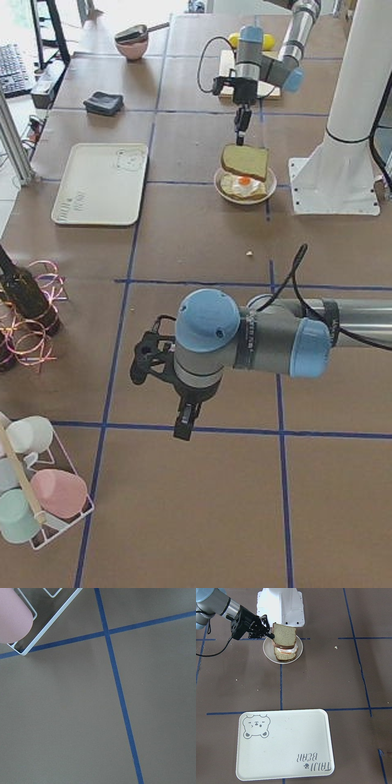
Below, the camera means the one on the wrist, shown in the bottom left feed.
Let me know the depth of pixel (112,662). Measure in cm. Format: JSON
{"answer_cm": 37}
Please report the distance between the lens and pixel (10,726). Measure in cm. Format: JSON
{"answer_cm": 38}
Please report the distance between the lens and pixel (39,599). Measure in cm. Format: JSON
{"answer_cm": 38}
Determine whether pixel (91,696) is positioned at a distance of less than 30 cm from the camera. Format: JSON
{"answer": false}
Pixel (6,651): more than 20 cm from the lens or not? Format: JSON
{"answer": true}
